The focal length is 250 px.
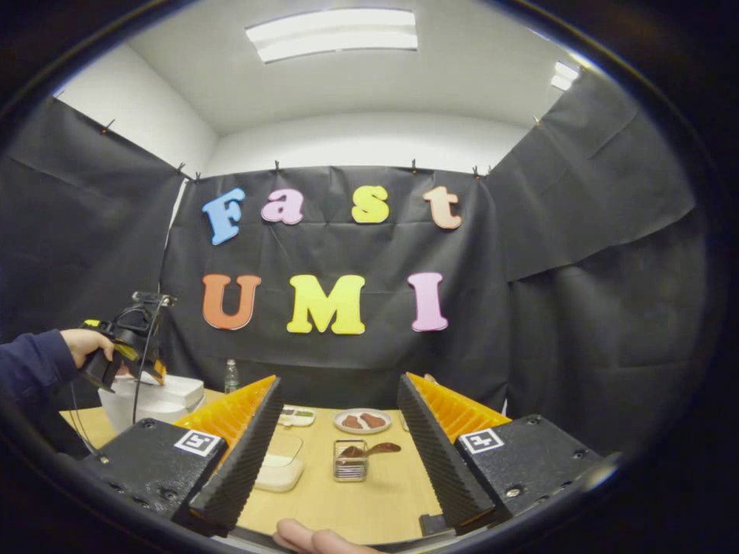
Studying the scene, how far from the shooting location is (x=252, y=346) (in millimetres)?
1025

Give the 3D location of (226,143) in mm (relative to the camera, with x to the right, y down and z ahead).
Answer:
(-1546, -1753, 2052)

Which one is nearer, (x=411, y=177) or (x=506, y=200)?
(x=506, y=200)

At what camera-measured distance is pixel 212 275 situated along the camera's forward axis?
3.644ft

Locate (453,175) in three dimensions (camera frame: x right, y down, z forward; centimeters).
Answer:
(57.5, -76.2, 145.0)

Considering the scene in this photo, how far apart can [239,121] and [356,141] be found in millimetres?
1550

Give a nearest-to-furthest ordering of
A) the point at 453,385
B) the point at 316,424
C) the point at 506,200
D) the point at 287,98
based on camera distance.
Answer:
the point at 316,424
the point at 453,385
the point at 506,200
the point at 287,98

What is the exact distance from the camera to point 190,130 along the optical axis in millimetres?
1634

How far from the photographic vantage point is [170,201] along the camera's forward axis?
1.129 m

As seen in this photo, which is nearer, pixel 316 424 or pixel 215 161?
pixel 316 424

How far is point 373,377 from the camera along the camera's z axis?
3.322 feet

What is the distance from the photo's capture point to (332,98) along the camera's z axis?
6.544ft

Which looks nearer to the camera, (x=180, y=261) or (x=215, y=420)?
(x=215, y=420)

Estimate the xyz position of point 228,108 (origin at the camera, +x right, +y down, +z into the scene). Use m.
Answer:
(-1.488, -2.198, 1.791)

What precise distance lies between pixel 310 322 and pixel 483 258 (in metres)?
0.936

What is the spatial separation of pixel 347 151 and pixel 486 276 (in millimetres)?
1592

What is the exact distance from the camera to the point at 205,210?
1.223 metres

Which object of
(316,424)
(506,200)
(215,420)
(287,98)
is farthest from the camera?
(287,98)

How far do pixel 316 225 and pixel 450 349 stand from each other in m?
0.978

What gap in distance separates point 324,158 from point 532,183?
5.252ft

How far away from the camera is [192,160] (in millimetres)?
1748

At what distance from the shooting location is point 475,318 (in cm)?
109.3

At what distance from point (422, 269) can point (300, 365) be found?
2.521ft
